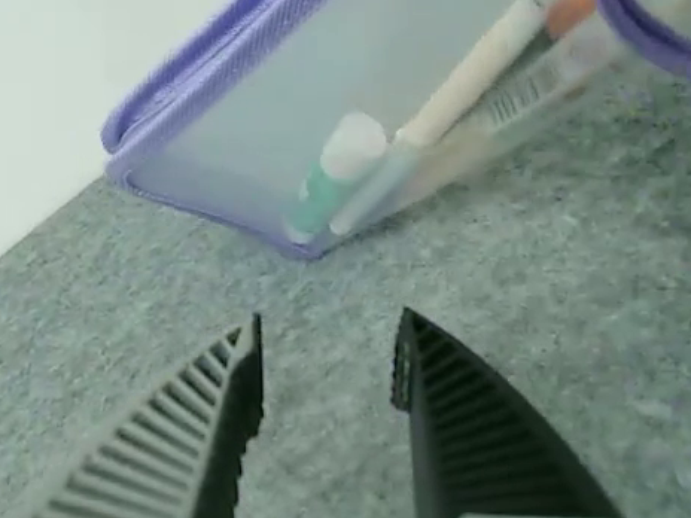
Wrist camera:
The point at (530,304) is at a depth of 26.7 centimeters.
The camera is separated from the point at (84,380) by 33.4 centimeters.
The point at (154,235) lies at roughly 40.2 centimeters from the camera.
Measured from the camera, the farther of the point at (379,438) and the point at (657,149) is the point at (657,149).
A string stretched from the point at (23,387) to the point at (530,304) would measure 25.8 centimeters.
